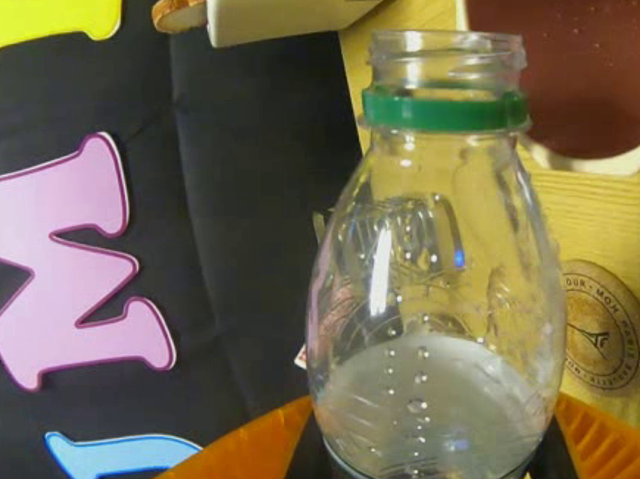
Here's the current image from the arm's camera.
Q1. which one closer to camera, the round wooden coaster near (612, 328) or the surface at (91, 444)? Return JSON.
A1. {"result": "round wooden coaster near (612, 328)"}

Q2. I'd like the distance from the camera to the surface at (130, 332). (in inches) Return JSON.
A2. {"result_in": 25.2}

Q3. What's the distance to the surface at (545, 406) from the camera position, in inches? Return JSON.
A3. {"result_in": 3.9}

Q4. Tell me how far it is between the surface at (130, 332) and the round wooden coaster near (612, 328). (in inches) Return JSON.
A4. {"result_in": 23.8}

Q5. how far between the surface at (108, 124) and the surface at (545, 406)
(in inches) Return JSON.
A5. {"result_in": 26.7}

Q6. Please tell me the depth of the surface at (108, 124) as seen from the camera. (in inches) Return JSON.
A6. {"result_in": 24.7}

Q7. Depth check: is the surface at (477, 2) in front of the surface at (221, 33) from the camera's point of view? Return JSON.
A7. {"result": true}

